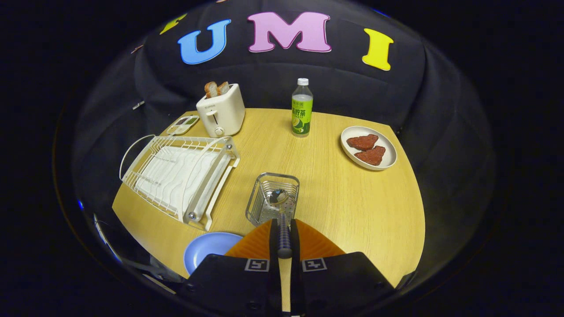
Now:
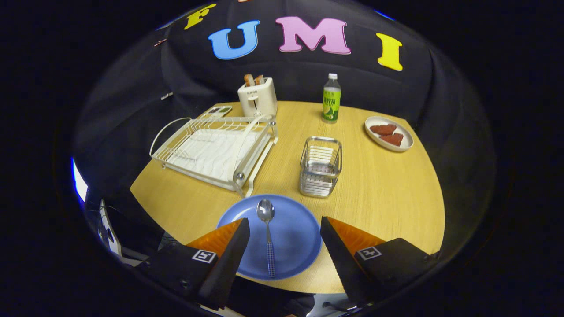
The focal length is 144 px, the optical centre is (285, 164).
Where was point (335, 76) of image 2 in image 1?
[305, 82]
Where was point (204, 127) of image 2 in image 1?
[167, 145]
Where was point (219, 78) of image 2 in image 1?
[188, 83]
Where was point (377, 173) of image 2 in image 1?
[349, 202]
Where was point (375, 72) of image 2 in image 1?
[358, 72]
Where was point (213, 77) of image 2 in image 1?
[183, 83]
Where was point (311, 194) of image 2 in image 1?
hidden
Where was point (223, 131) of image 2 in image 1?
[185, 150]
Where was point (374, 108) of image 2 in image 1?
[354, 113]
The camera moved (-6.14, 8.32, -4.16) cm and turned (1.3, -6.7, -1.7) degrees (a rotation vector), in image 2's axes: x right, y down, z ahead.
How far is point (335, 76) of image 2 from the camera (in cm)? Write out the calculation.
Same point in image 1: (305, 82)
Lens distortion: too large to triangulate
Depth ≈ 37.2 cm
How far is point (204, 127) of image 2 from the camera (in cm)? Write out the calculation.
Same point in image 1: (167, 145)
Lens distortion: too large to triangulate
Depth ≈ 56.0 cm
